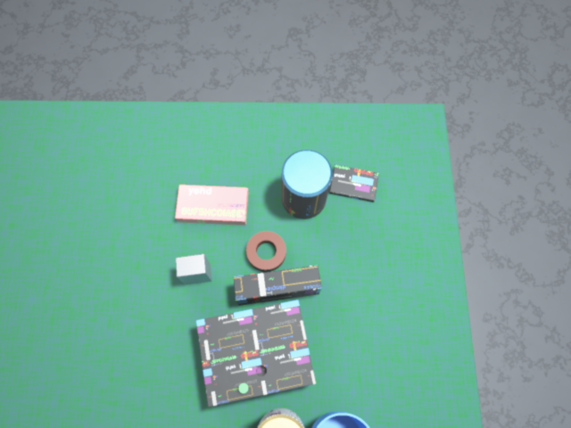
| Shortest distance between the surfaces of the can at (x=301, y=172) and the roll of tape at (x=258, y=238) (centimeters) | 4.2 centimeters |
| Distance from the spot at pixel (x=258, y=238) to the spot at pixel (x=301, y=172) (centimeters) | 13.3 centimeters |
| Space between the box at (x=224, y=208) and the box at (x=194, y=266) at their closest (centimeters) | 6.6 centimeters |
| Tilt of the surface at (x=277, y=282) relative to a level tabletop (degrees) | 0 deg |
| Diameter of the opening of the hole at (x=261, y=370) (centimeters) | 1.4 centimeters |
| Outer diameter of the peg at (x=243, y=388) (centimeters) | 1.2 centimeters |
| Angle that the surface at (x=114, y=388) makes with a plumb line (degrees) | 90 deg |
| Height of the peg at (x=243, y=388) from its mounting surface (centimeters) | 0.7 centimeters |
